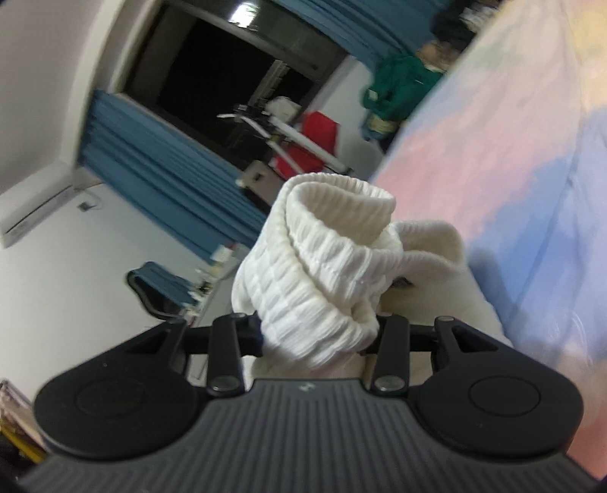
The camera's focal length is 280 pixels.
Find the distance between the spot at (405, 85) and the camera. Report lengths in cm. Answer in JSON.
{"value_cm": 107.6}
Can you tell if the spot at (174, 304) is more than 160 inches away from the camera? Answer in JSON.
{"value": false}
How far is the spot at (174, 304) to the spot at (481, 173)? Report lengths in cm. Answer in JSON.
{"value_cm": 218.0}
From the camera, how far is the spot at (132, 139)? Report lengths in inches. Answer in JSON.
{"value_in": 74.4}
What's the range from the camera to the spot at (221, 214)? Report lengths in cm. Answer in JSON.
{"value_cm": 218.2}
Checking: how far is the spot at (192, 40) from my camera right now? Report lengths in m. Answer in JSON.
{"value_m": 1.632}
